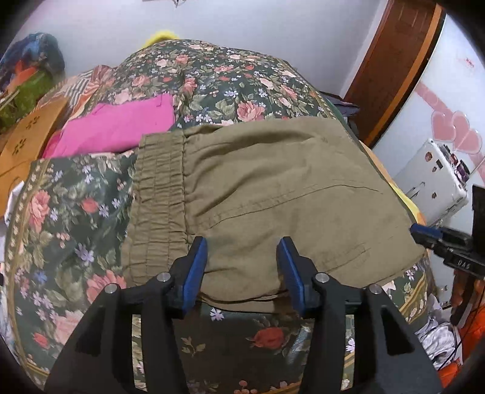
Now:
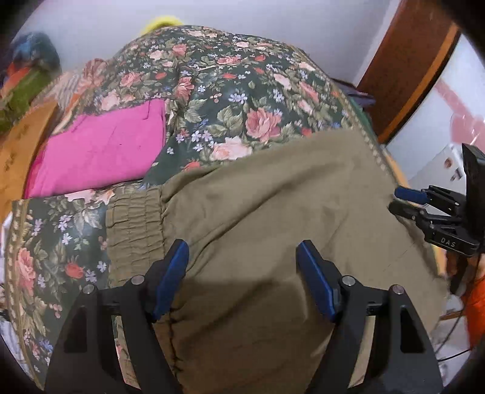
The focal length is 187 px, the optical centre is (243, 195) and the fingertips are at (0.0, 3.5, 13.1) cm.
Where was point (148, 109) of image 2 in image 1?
[160, 99]
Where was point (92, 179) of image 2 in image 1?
[114, 143]
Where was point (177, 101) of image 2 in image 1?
[184, 93]
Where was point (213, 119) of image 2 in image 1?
[212, 107]
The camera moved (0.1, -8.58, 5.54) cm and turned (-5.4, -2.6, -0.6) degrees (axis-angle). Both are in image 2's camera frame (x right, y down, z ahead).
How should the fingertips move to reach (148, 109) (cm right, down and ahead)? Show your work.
In image 1: (160, 99)
Lens distortion: too large to triangulate
Depth by eye ≈ 24.9 cm
Right of the camera ≈ -15.3 cm
Down from the camera ≈ -13.8 cm
From the fingertips = (right, down, depth) - fingertips = (-15.3, -13.8, 24.9) - (0.0, 3.5, 13.1) = (-15.3, -17.3, 11.8) cm
Is that point where the fingertips would close? no
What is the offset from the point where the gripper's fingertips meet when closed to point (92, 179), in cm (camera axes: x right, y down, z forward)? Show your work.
In image 1: (114, 143)
Lens distortion: too large to triangulate
Depth by eye ≈ 18.2 cm
Right of the camera ≈ -19.5 cm
Down from the camera ≈ -2.0 cm
From the fingertips = (right, down, depth) - fingertips = (-19.5, -2.0, 18.2) - (0.0, 3.5, 13.1) = (-19.5, -5.5, 5.1) cm
Is that point where the fingertips would close? no
